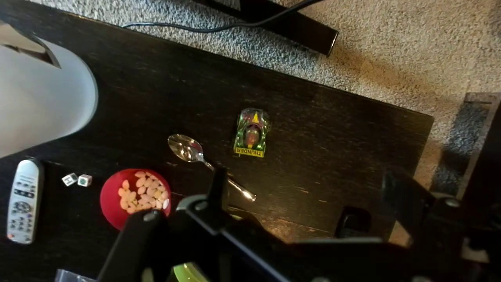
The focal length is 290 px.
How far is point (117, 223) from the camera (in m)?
0.530
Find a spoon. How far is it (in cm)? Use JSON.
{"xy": [186, 147], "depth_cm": 51.2}
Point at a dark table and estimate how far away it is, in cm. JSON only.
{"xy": [332, 129], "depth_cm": 52.6}
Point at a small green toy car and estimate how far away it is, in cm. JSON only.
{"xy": [251, 132], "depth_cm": 48.1}
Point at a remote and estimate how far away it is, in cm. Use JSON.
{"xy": [24, 202], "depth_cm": 52.0}
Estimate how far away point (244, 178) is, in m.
0.542
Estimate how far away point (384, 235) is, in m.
0.564
